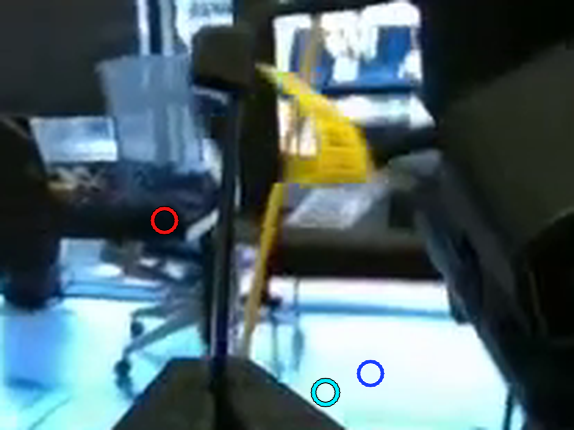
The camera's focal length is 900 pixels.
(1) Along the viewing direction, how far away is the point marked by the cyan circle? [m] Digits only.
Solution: 2.93
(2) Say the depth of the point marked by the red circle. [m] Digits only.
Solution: 2.01
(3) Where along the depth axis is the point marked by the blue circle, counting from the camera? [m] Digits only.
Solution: 3.07
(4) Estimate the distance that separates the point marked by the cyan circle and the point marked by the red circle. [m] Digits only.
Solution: 1.14
